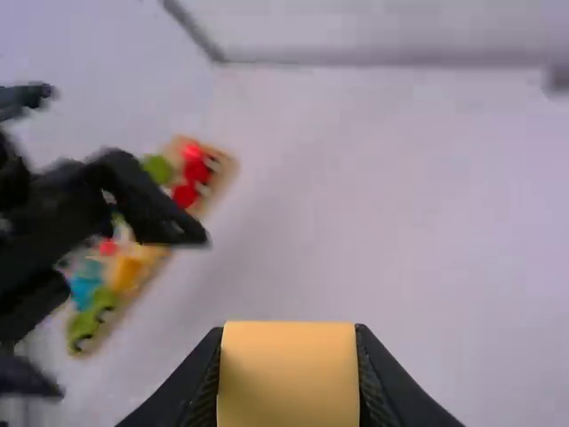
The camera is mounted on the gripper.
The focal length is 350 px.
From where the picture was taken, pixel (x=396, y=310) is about 26.9 cm away.
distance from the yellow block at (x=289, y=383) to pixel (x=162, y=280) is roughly 41.9 cm
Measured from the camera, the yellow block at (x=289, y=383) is 8.0 cm away.
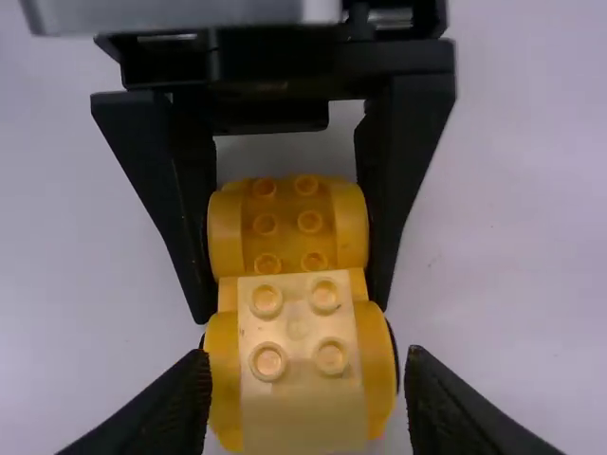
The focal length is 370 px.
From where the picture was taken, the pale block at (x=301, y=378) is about 9.7 cm away.
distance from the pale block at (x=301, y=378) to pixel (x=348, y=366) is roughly 1.3 cm
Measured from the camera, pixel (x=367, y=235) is 12.6 cm away.
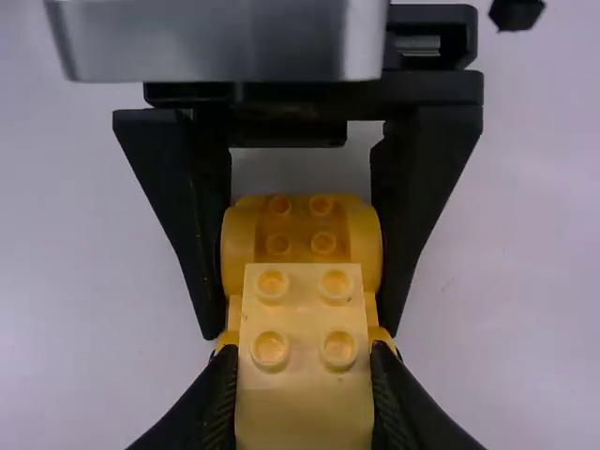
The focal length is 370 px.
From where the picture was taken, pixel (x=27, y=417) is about 12.7 cm away.
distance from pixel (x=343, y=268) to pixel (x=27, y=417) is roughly 12.3 cm
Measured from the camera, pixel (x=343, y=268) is 10.1 cm away.
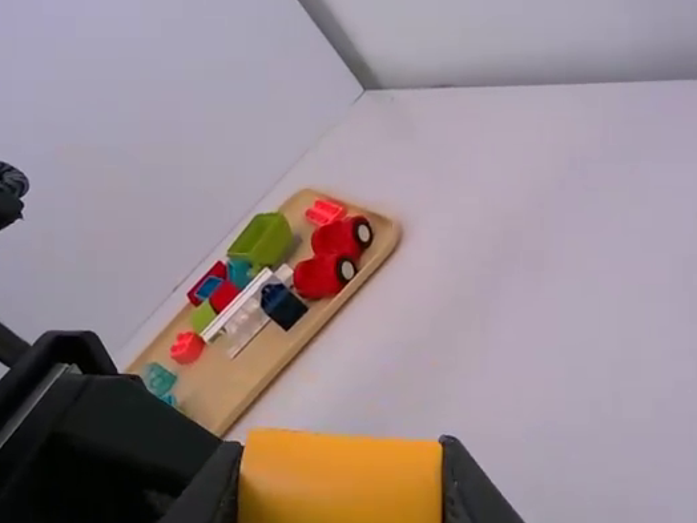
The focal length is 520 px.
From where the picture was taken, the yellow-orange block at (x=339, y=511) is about 7.8 cm away.
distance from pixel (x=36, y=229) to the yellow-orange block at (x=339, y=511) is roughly 67.2 cm
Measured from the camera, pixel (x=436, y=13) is 60.1 cm away.
